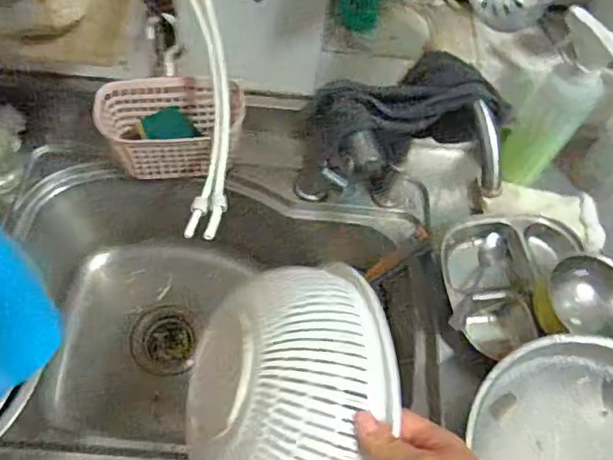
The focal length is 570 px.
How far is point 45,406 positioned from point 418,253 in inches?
21.31

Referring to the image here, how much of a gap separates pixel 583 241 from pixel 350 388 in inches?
17.95

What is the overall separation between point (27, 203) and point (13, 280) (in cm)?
10.6

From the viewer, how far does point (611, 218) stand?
80.0 cm

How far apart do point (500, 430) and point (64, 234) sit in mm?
600

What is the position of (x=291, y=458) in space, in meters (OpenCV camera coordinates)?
(-0.011, 0.159, 0.392)

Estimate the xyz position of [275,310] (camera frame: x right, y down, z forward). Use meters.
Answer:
(-0.026, 0.066, 0.462)

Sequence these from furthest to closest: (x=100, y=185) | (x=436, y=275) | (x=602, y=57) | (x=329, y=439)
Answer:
1. (x=100, y=185)
2. (x=436, y=275)
3. (x=602, y=57)
4. (x=329, y=439)

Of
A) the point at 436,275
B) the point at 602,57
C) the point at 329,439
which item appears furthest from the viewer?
the point at 436,275

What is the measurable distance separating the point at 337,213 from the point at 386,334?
1.211 feet

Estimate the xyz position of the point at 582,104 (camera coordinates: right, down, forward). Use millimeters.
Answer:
(306, -139, 650)

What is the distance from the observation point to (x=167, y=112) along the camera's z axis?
2.446ft

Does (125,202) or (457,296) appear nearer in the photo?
(457,296)

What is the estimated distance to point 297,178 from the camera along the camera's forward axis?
774 millimetres

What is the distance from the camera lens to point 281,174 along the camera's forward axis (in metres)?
0.771

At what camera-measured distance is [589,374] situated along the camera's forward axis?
1.991ft

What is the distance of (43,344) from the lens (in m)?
0.776

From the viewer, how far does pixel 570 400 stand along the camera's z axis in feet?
1.965

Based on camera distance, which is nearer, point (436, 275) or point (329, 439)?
point (329, 439)

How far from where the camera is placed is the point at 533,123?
2.364ft

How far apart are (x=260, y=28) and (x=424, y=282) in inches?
14.32

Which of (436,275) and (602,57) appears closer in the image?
(602,57)

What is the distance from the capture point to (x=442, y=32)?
2.501ft
